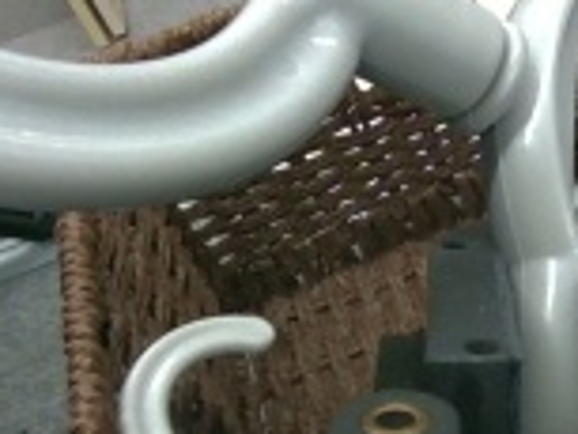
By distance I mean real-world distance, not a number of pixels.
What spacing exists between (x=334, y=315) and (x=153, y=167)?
26.1 cm

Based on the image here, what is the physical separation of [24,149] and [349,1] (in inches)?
1.25

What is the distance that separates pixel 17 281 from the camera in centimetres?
150.1

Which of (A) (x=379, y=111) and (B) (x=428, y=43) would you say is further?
(A) (x=379, y=111)

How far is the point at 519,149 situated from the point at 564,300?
19 mm

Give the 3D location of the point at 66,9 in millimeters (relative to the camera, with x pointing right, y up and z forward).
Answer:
(-469, 454, 1942)

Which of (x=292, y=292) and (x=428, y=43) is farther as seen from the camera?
(x=292, y=292)

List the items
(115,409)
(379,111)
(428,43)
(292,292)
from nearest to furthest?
(428,43)
(115,409)
(379,111)
(292,292)

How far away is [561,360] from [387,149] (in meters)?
0.242

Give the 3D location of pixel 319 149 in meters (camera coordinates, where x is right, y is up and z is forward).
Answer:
(0.013, 0.026, 0.318)

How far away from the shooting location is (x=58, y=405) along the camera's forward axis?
4.265 feet

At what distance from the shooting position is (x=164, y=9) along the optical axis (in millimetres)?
1802

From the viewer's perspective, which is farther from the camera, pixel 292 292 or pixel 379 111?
pixel 292 292

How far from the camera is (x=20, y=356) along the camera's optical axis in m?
1.391

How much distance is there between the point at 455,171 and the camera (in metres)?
0.337

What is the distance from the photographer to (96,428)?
0.194 meters

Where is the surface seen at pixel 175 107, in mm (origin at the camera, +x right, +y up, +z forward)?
(-9, 9, 71)

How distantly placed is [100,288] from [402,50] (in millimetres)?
158

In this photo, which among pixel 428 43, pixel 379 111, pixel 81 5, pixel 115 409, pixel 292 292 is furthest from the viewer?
pixel 81 5

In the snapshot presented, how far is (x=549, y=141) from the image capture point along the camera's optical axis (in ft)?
0.306

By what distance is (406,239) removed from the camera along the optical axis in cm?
34.0

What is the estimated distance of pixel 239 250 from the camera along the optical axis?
34.3 centimetres

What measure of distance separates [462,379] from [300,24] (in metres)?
0.036
